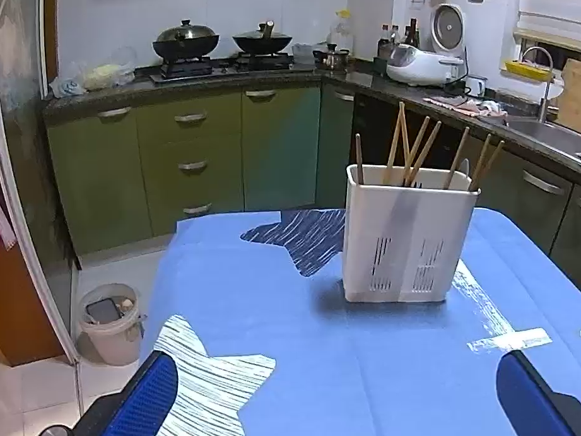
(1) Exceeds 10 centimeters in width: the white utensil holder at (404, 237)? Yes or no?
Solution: yes
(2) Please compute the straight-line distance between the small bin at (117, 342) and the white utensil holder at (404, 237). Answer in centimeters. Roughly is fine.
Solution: about 112 centimeters
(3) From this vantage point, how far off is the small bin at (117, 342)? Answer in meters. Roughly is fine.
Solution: about 1.13 meters
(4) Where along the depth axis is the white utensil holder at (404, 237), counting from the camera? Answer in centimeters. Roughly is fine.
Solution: about 43 centimeters
